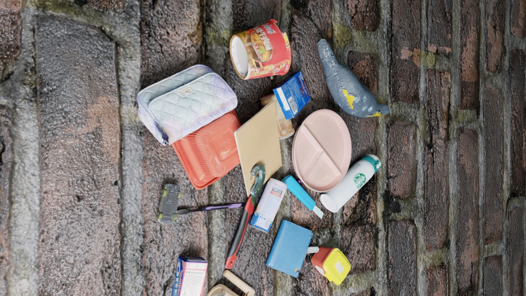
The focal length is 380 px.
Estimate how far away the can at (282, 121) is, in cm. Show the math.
Opposite edges: (266, 95), (289, 137)
Actual size across the view ≈ 12.4 cm
Apparent size = √((289 − 266)² + (137 − 95)²) = 48 px
Distance = focal length × actual size / apparent size = 380 × 12.4 / 48 = 98.2 cm
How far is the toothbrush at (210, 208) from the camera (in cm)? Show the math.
Opposite edges: (176, 212), (244, 204)
Actual size across the view ≈ 16.7 cm
Apparent size = √((244 − 176)² + (212 − 204)²) = 68 px
Distance = focal length × actual size / apparent size = 380 × 16.7 / 68 = 93.3 cm
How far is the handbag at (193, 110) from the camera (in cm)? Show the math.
Opposite edges: (143, 124), (224, 80)
Actual size across the view ≈ 20.0 cm
Apparent size = √((224 − 143)² + (124 − 80)²) = 92 px
Distance = focal length × actual size / apparent size = 380 × 20.0 / 92 = 82.6 cm
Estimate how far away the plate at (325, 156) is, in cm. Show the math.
Opposite edges: (321, 109), (321, 192)
Actual size across the view ≈ 23.0 cm
Apparent size = 192 − 109 = 83 px
Distance = focal length × actual size / apparent size = 380 × 23.0 / 83 = 105.3 cm
